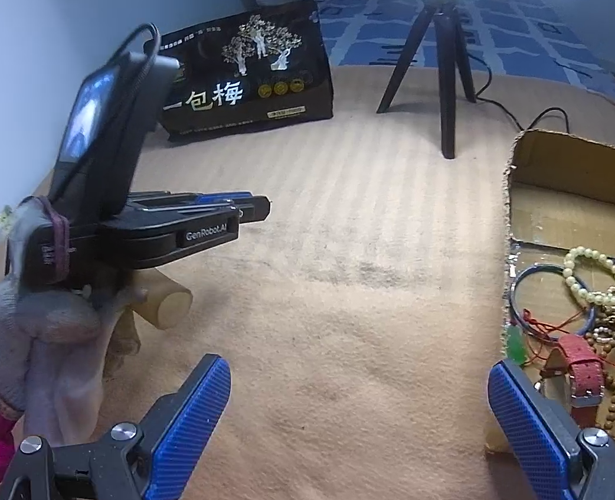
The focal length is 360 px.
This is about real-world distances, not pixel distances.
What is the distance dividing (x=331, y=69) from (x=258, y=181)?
278 mm

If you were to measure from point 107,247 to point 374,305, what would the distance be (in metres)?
0.188

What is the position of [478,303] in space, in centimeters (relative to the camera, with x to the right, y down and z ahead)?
(12.7, 4.0, 24.6)

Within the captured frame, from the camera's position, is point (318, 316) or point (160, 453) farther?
point (318, 316)

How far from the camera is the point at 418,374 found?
0.736 feet

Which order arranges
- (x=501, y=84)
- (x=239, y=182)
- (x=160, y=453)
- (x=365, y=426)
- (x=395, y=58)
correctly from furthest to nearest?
1. (x=395, y=58)
2. (x=501, y=84)
3. (x=239, y=182)
4. (x=365, y=426)
5. (x=160, y=453)

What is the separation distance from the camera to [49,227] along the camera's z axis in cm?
12.2

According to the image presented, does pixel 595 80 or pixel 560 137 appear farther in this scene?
pixel 595 80

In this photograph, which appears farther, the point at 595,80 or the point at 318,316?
the point at 595,80

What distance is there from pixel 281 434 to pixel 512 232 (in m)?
0.240

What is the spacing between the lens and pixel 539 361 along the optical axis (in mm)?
201

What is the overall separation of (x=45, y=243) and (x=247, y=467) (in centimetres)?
18.2

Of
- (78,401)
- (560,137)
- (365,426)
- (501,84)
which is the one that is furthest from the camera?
(501,84)

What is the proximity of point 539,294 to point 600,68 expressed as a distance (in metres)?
0.629

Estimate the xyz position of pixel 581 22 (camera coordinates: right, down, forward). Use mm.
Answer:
(1153, -1033, 1010)

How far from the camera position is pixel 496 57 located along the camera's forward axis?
1.731 ft

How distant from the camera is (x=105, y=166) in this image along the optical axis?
0.466ft

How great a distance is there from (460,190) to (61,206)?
320mm

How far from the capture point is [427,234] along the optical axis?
29.6cm

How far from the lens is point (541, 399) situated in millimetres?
79

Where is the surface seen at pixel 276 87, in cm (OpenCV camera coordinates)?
(-4.2, -19.5, 40.8)

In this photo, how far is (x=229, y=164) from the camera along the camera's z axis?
41.6 centimetres

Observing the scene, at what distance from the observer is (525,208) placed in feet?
0.925
